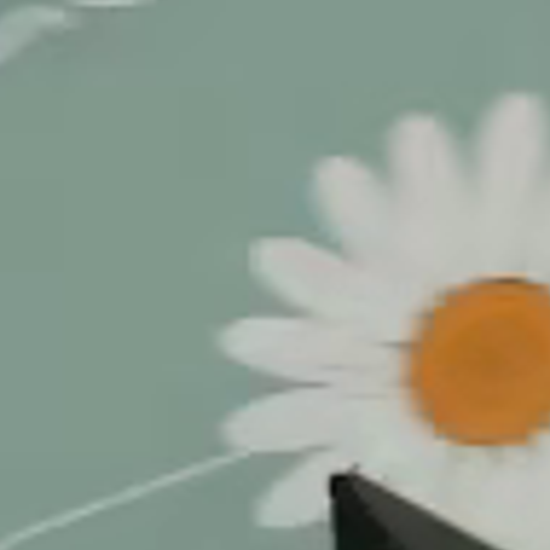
how far away is pixel (483,136) from the camera in this shot
Roughly is fine. Answer in a sentence.
It's roughly 13in from the lens.
How far is pixel (425,246) away from pixel (217,367)? Roughly is fine. Tell me briefly.
Roughly 2in.
Report the depth value at pixel (495,390). Roughly is fine. Tell me briefly.
Somewhere near 13in.
How far does pixel (240,535) lie from the point of view of this shot? Roughly is fine. Tell me briefly.
Approximately 13in.
How far off is pixel (425,246) from whoever took this picture? Roughly is fine. Tell me briefly.
Roughly 13in from the viewpoint.
Is the gap between the camera and pixel (431,367) smaller than 30in? Return a boolean.
true
